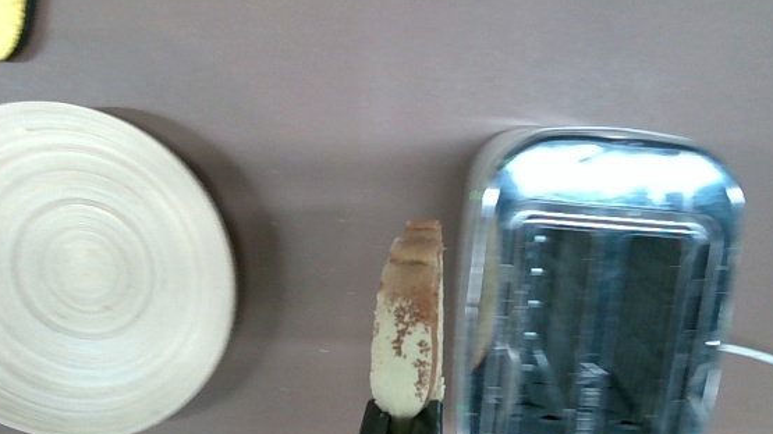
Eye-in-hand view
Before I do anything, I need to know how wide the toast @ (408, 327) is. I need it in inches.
Around 0.8 inches across.

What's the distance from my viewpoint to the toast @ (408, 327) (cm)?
Around 14.8 centimetres.

